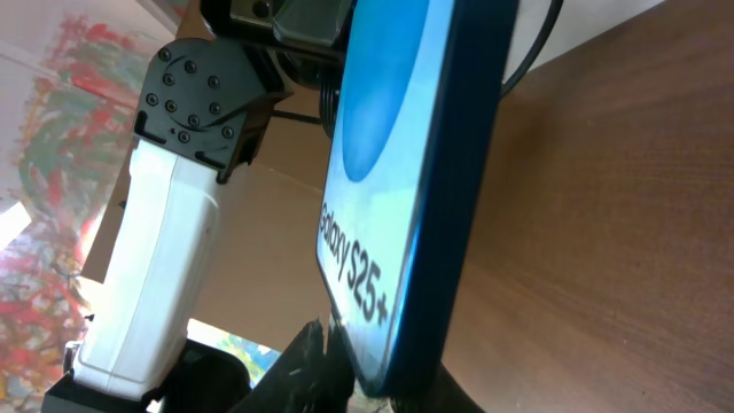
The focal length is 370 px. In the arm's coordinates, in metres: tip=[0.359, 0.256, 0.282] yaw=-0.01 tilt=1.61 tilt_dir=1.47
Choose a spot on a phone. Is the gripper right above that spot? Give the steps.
Phone: pixel (388, 303)
Going straight down, the gripper lands: right of the picture
Error right in the picture ~ 0.033 m, after correcting for the viewing angle (in raw pixels, the point is left of the landing spot)
Error up in the picture ~ -0.036 m
Picture right, in the arm's axes = (cos(yaw), sin(yaw)) = (cos(-0.01), sin(-0.01)) = (1.000, -0.010)
Picture up, in the arm's axes = (-sin(yaw), cos(yaw)) = (0.010, 1.000)
Move = error right * picture right + error up * picture up = 0.033 * (1.000, -0.010) + (-0.036) * (0.010, 1.000) = (0.033, -0.036) m
Target = tip + move = (0.359, 0.256) + (0.033, -0.036) = (0.392, 0.220) m
Length of the move = sqrt(0.033**2 + (-0.036)**2) = 0.049 m
Lined up (within 0.02 m)? 0.049 >= 0.02, so no
